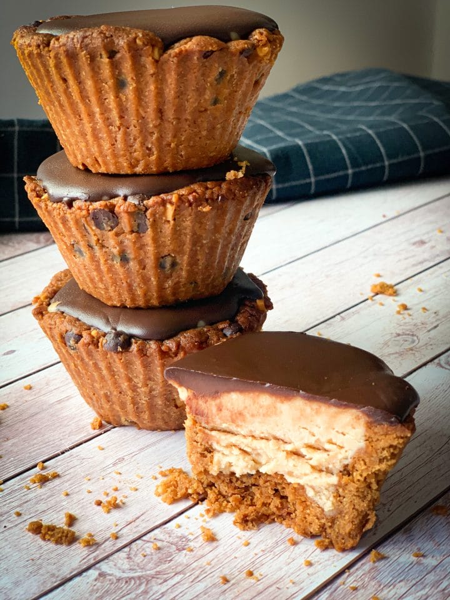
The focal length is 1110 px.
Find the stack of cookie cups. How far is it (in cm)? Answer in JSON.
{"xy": [147, 194], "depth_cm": 28.5}
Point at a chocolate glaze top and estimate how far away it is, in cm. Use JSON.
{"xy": [297, 372], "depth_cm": 27.5}
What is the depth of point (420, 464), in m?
0.305
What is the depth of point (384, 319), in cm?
38.7
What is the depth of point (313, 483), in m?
0.275
